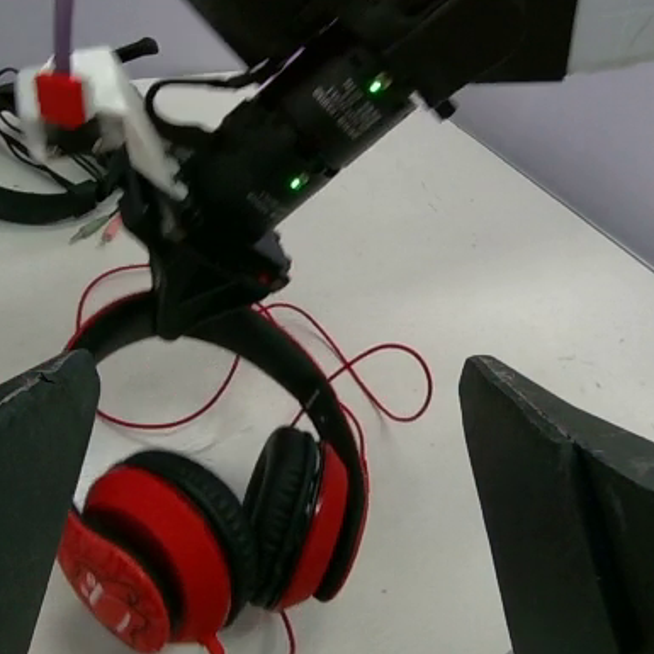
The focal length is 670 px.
The correct sideways move for the gripper to line up with the black-padded earcup located at [219, 507] is to the left.
Best lateral move for the gripper to line up with the headphones located at [163, 554]: left.
